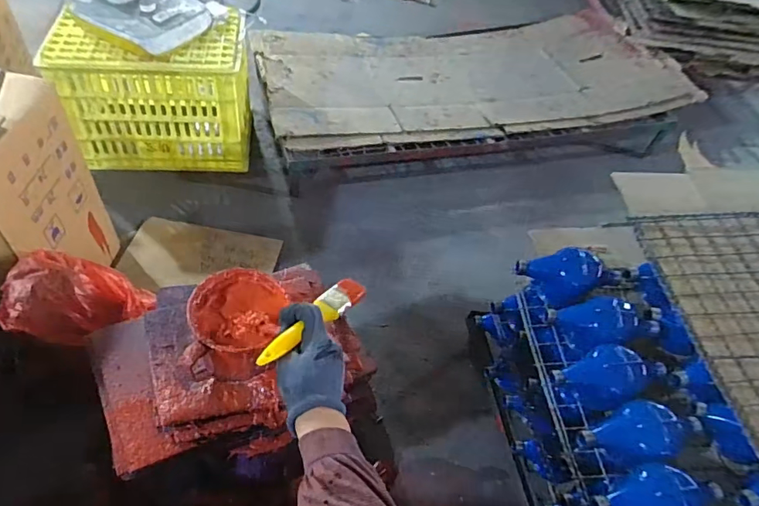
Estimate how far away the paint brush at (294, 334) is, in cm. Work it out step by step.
Edge pixels: (256, 364), (359, 283)
Actual size across the line of sight ≈ 15.1 cm
Size in pixels = √((359 - 256)² + (364 - 283)²) = 131 px
Focal length ≈ 480 px
Depth = focal length · actual size / size in pixels = 480 · 15.1 / 131 = 55.3 cm
